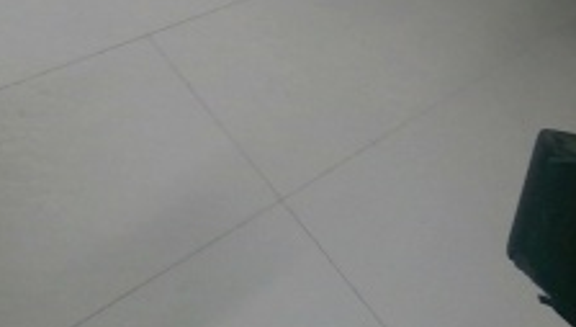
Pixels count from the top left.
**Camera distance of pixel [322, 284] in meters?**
About 0.204 meters.

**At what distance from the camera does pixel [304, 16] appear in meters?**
About 0.279 meters.

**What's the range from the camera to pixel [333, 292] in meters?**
About 0.204 meters.

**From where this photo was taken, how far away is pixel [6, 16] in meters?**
About 0.219 meters.

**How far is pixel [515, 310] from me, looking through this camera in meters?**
About 0.228 meters.

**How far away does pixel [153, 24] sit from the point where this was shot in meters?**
About 0.244 meters.

